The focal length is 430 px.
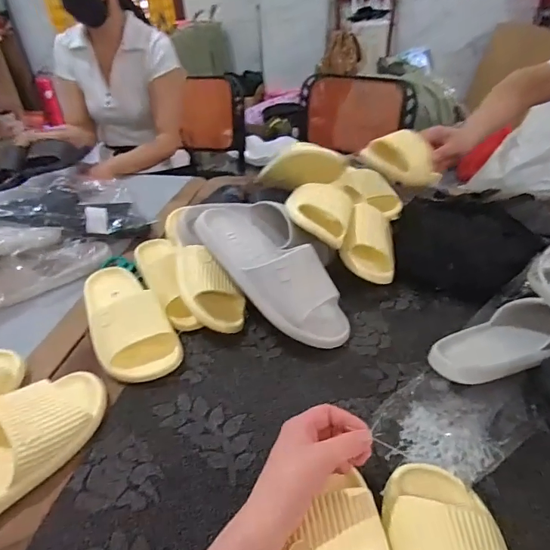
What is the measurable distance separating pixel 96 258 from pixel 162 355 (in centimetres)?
31.2

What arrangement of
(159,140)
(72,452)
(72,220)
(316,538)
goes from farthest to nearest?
1. (159,140)
2. (72,220)
3. (72,452)
4. (316,538)

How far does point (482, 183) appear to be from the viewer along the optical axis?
96.64 inches

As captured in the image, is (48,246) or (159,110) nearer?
(48,246)

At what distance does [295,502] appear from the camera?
0.350 metres

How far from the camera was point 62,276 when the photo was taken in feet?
2.497

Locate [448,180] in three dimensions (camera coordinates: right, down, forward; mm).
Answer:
(1007, -546, 2496)

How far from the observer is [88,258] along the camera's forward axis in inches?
31.31

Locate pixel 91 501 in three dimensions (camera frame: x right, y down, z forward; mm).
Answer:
(-191, 235, 447)

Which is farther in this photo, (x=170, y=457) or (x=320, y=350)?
(x=320, y=350)

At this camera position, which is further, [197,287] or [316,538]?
[197,287]

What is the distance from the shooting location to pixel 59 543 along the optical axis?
1.358ft

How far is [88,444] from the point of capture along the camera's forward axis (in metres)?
0.500

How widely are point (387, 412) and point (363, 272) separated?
25.3 cm

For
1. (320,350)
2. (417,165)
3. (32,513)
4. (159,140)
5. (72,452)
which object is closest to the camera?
(32,513)

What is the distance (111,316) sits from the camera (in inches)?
23.10

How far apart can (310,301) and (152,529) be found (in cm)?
33.5

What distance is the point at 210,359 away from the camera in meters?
0.609

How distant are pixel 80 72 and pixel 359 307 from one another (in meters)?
1.105

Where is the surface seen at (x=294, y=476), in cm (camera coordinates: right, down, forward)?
(1.6, 16.6, 35.5)

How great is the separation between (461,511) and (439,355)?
0.211 m

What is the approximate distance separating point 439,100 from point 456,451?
8.450ft

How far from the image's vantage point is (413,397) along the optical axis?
20.69 inches
